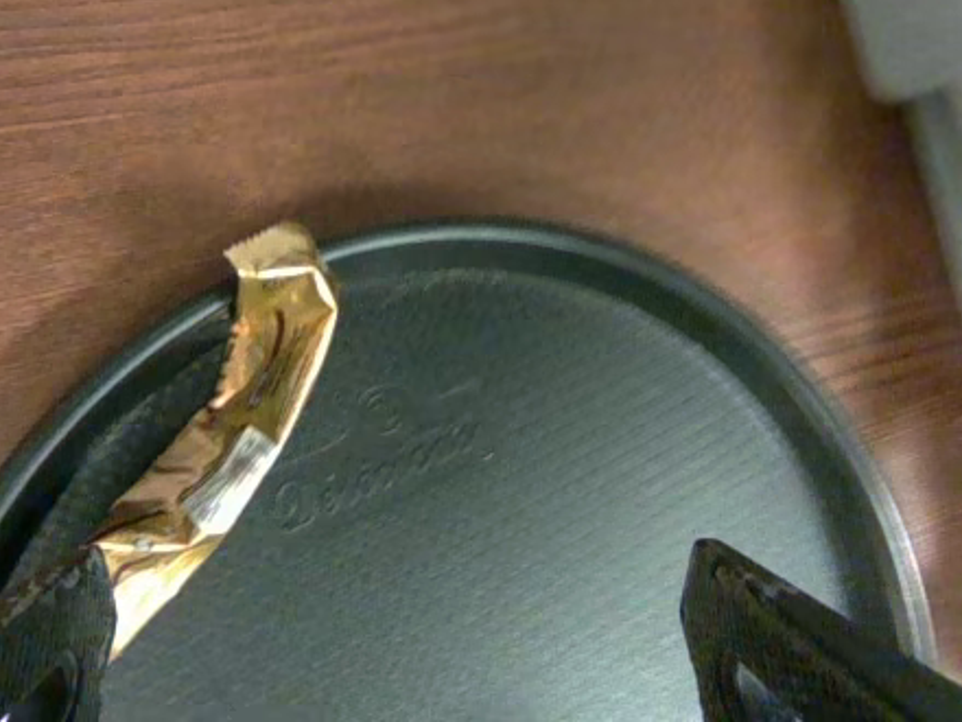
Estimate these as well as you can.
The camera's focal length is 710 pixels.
If a rail moved the gripper sideways until it reached the gold-brown wrapper, would it carry the gripper right or left in the camera image? Left.
Looking through the wrist camera, on which side of the gripper would you not find the gold-brown wrapper: right or left? Right.
